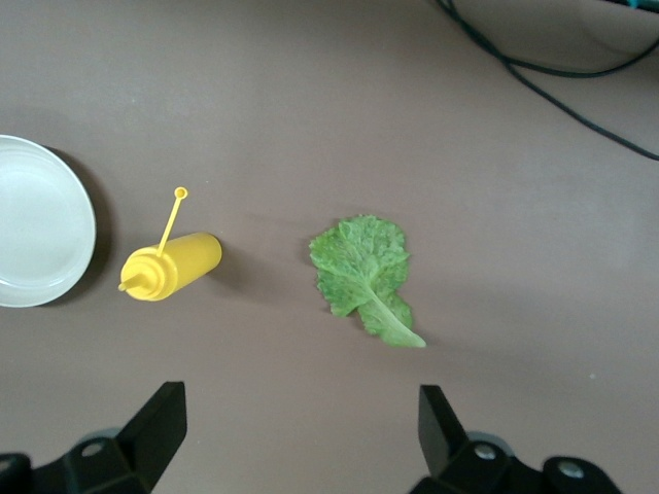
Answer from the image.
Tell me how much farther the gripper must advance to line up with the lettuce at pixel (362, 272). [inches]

11.7 in

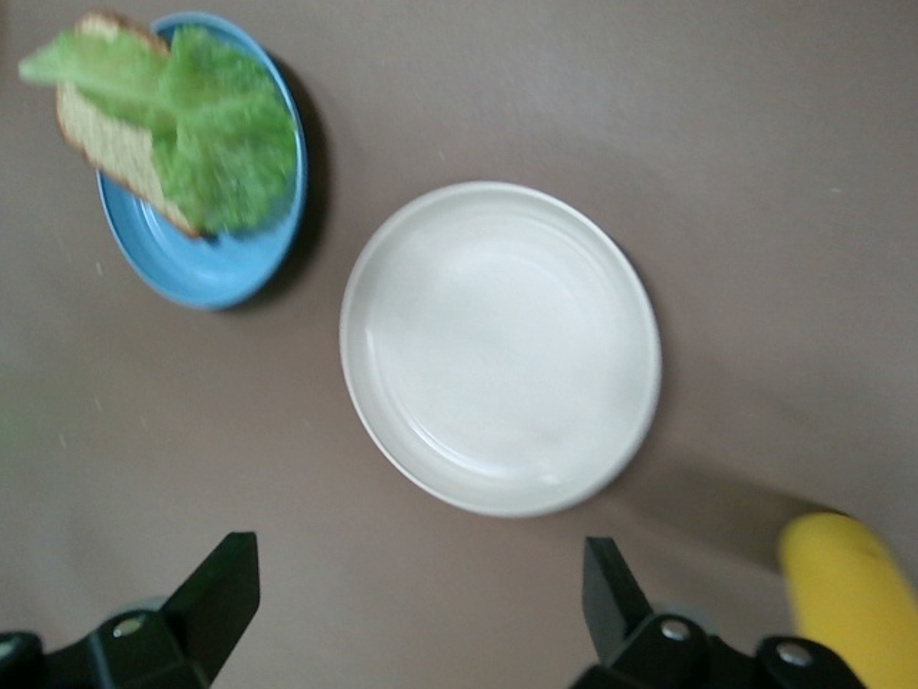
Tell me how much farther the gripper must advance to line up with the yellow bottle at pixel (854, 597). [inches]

2.2 in

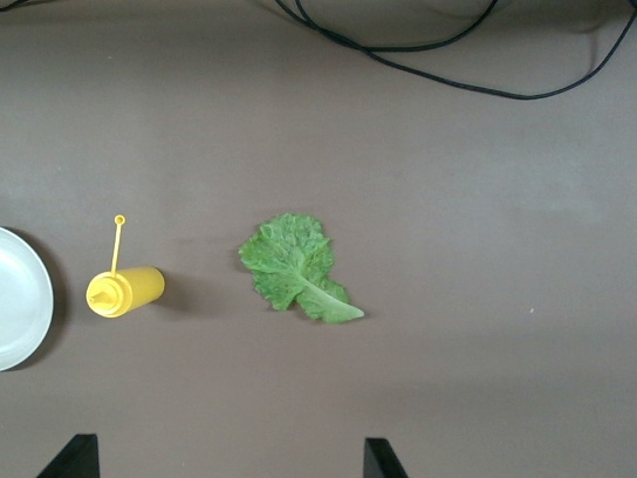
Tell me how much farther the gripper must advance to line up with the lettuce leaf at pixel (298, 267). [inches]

16.4 in

